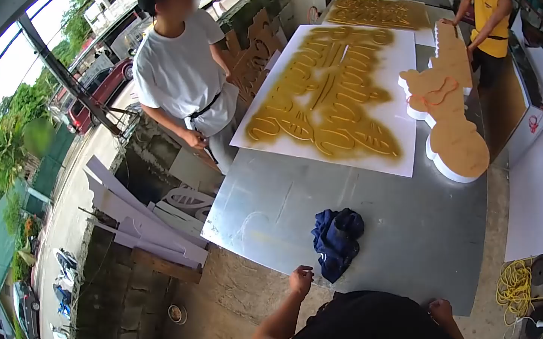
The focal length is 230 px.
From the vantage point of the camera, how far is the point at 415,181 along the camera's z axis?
2.695 ft

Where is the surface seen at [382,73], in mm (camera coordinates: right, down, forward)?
(622, -563, 1138)

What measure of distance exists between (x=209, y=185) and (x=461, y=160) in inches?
68.43

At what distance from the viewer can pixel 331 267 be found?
0.759 metres

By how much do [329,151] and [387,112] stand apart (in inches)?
14.38

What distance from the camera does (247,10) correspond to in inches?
74.34

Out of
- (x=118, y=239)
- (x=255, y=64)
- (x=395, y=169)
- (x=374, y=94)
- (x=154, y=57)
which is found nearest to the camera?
(x=154, y=57)

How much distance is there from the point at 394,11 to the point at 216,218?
2.128 m

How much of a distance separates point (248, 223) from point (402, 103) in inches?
37.63

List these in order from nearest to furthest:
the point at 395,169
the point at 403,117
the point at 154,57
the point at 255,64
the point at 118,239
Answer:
the point at 154,57
the point at 395,169
the point at 403,117
the point at 118,239
the point at 255,64

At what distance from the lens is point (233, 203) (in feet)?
3.518

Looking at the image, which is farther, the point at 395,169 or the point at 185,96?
the point at 185,96

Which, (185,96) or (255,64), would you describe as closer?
(185,96)

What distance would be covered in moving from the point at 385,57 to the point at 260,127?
2.961 feet

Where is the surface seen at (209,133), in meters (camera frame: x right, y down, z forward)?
(-0.325, -0.188, 1.171)

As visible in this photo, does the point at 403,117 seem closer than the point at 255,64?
Yes

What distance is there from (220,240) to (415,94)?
3.823ft

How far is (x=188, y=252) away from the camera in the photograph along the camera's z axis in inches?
66.41

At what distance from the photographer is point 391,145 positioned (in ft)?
3.055

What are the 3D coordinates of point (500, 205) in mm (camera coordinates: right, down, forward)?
(1868, 301, 1177)

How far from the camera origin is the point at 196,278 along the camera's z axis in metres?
1.740

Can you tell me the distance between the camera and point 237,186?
111.7 centimetres

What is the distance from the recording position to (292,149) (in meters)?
1.086
